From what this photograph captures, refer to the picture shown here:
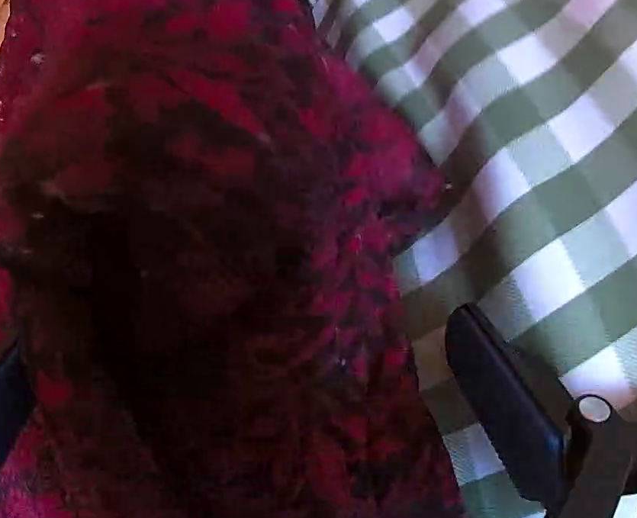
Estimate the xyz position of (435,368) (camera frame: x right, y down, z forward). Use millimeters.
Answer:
(36, 34, 141)

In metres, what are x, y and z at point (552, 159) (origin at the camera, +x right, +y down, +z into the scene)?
(0.069, -0.026, 0.125)

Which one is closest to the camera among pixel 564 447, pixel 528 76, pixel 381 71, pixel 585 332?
pixel 564 447

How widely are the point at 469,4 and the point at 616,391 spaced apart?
14.4cm

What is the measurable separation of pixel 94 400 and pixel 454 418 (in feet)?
0.322

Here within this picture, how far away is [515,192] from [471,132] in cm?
2.8

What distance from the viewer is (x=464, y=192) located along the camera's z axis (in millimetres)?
144

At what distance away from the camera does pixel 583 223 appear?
11.6 cm

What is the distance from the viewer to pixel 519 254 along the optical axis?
0.416 feet

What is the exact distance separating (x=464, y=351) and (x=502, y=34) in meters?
0.108

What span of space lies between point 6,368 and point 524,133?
0.151 metres

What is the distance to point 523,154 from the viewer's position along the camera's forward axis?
0.130m

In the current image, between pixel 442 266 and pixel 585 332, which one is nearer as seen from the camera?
pixel 585 332

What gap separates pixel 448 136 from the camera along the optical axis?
5.98 inches

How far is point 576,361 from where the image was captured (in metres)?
0.111

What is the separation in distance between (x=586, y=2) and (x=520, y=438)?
0.447 feet

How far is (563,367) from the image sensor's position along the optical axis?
4.45 inches

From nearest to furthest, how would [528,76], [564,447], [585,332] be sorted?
[564,447] < [585,332] < [528,76]

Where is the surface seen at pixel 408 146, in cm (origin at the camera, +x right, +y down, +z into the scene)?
(3.0, -3.6, 14.9)

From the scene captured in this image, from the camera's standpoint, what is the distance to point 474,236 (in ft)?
0.456

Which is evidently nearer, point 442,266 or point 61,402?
point 61,402

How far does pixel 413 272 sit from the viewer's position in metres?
0.156

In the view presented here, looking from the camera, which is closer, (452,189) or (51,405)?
(51,405)
